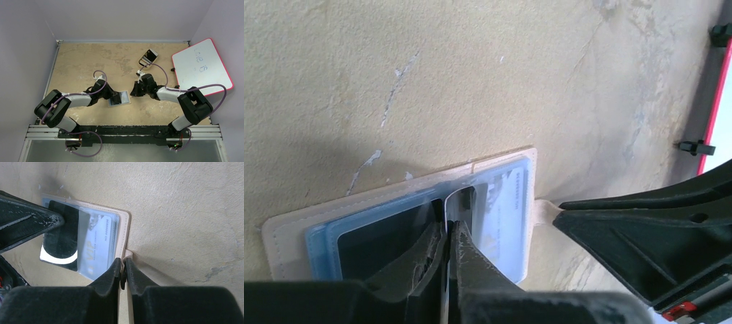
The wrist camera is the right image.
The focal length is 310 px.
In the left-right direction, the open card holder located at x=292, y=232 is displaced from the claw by 5.7 cm left.
